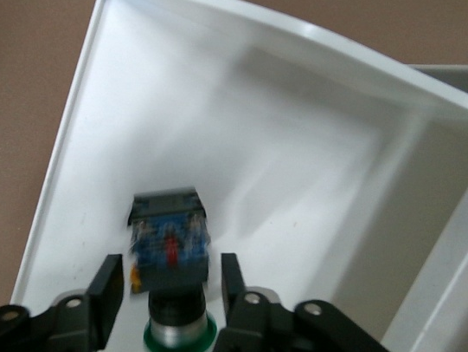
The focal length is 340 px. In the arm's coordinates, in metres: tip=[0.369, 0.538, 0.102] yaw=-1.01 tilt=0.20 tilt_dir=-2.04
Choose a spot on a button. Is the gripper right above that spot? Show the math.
Button: pixel (169, 237)
Going straight down, the gripper lands at: (171, 270)
Error right in the picture ≈ 0.000 m
Error up in the picture ≈ 0.017 m
Picture right, in the arm's axes = (cos(yaw), sin(yaw)) = (cos(-1.01), sin(-1.01)) = (0.532, -0.847)
Picture up, in the arm's axes = (-sin(yaw), cos(yaw)) = (0.847, 0.532)
Move = error right · picture right + error up · picture up = 0.000 · (0.532, -0.847) + 0.017 · (0.847, 0.532) = (0.014, 0.009) m
Target = tip + move = (0.369, 0.538) + (0.014, 0.009) = (0.383, 0.547) m
Length of the move = √(0.014² + 0.009²) = 0.017 m
Lined up (within 0.02 m)? 0.017 < 0.02, so yes
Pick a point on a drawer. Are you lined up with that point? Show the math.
Drawer: pixel (278, 140)
Going straight down, the gripper lands at: (171, 270)
Error right in the picture ≈ 0.072 m
Error up in the picture ≈ 0.048 m
Picture right, in the arm's axes = (cos(yaw), sin(yaw)) = (cos(-1.01), sin(-1.01)) = (0.532, -0.847)
Picture up, in the arm's axes = (-sin(yaw), cos(yaw)) = (0.847, 0.532)
Move = error right · picture right + error up · picture up = 0.072 · (0.532, -0.847) + 0.048 · (0.847, 0.532) = (0.079, -0.035) m
Target = tip + move = (0.369, 0.538) + (0.079, -0.035) = (0.448, 0.503) m
Length of the move = √(0.079² + (-0.035)²) = 0.086 m
Lined up (within 0.02 m)? 0.086 ≥ 0.02, so no
